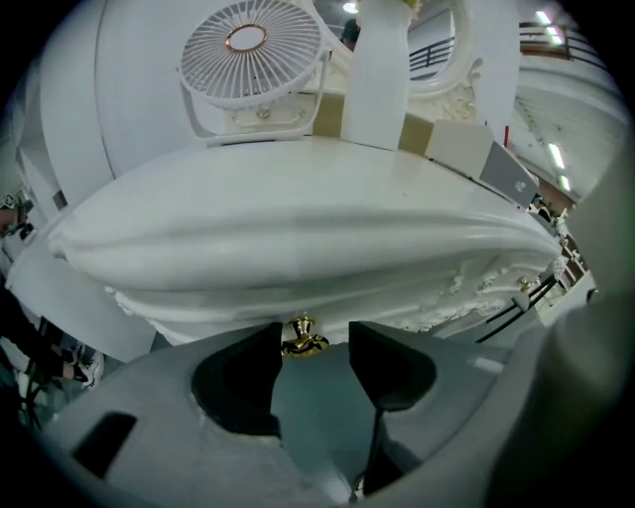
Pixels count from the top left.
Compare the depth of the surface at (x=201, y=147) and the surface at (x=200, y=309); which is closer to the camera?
the surface at (x=200, y=309)
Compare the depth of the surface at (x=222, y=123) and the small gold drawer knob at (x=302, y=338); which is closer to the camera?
the small gold drawer knob at (x=302, y=338)
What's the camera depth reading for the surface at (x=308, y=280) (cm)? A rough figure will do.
7 cm
